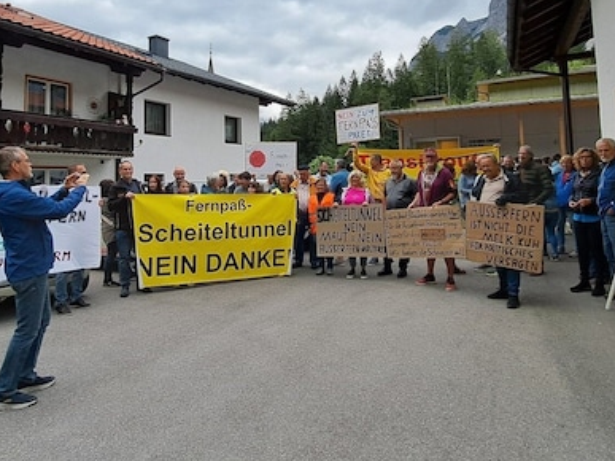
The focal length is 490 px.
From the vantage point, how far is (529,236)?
5.87 meters

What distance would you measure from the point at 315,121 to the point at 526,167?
52.1 meters

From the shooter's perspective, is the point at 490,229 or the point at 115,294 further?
the point at 115,294

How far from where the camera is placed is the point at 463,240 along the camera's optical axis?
6.77 metres

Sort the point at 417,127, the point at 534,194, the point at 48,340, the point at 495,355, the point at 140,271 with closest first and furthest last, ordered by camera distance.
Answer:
the point at 495,355
the point at 48,340
the point at 534,194
the point at 140,271
the point at 417,127

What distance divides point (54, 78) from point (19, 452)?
16259 millimetres

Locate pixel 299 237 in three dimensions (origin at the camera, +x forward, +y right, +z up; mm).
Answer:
(9490, -133, -128)

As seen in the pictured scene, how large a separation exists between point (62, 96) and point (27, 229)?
15.2m

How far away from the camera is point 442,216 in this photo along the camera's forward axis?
7.00 metres

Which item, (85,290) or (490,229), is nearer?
(490,229)

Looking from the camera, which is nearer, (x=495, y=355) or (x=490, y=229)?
(x=495, y=355)

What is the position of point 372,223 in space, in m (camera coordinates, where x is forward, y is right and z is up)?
(7.98, 1.08, 0.12)

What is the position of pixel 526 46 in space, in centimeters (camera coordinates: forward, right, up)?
(1013, 472, 395)

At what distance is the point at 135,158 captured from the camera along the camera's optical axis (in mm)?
19508

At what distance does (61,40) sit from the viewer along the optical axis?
15.0 metres

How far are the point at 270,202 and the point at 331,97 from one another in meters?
58.5

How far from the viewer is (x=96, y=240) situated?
6999 millimetres

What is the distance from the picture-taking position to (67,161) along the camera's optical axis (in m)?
16.6

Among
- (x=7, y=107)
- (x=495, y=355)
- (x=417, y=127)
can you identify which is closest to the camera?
(x=495, y=355)

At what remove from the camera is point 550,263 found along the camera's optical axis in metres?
8.70

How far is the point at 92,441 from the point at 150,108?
19.2 m

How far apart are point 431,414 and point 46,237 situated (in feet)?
10.3

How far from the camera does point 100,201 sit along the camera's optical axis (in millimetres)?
7654
